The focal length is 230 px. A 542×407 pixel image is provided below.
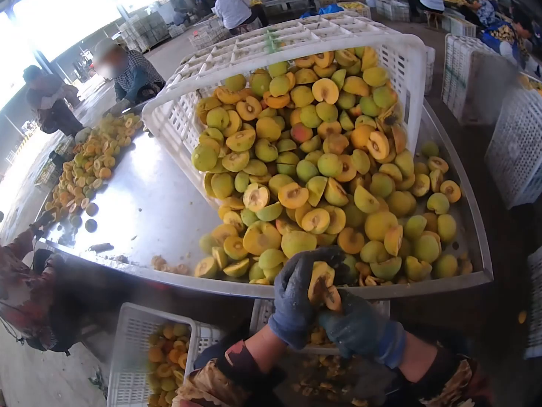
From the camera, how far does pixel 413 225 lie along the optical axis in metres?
0.399

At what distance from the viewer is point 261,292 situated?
16.41 inches

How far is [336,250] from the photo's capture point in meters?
0.319

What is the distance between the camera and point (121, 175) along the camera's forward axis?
2.990 ft

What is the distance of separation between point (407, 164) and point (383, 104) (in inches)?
5.72

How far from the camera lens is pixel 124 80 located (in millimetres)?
1377

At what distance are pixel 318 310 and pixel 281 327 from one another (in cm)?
6.1

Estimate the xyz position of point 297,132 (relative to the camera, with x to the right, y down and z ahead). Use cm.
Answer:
(6.7, -17.1, 53.7)

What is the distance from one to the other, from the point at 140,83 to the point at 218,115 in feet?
4.219

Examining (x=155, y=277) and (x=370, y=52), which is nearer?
(x=370, y=52)

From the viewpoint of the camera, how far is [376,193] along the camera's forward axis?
1.542 ft

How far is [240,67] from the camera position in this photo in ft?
0.981

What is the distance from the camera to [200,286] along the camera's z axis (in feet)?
1.498

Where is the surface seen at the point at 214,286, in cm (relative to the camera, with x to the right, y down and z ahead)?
(-11.5, 17.4, 44.6)

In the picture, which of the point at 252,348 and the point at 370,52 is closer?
the point at 252,348

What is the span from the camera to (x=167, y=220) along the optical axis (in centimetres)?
65.7

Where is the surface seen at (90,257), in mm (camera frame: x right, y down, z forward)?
(-615, 192, 590)

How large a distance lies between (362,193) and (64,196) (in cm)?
147.2

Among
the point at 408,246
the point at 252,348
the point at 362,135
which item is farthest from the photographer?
the point at 362,135

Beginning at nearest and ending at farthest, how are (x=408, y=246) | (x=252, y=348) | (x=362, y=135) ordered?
(x=252, y=348) < (x=408, y=246) < (x=362, y=135)

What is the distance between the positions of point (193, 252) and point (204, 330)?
1.027ft

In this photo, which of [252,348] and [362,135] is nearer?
[252,348]

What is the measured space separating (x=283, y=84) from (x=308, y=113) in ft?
0.294
